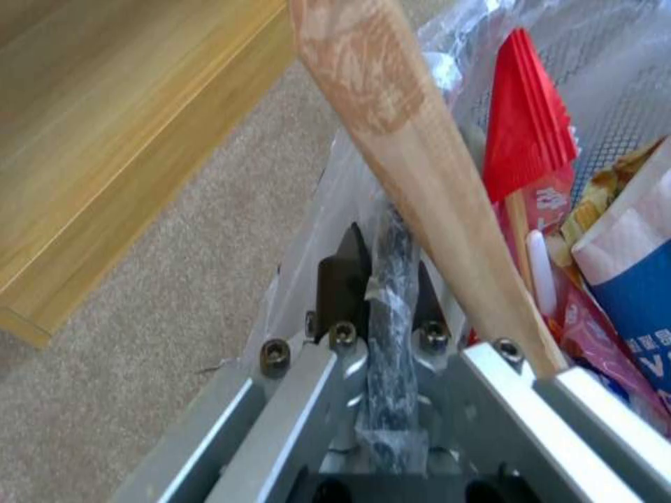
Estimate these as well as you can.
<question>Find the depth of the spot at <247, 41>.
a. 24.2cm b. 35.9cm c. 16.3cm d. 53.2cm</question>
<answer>d</answer>
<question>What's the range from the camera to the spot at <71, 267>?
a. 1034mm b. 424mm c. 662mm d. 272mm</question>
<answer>b</answer>
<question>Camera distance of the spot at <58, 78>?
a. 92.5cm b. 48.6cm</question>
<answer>b</answer>
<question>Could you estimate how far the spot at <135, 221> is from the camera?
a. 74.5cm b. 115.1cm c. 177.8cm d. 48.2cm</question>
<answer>d</answer>
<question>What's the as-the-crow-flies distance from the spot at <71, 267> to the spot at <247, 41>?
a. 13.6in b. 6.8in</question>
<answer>a</answer>
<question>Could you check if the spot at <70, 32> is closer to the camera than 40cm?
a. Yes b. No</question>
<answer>b</answer>
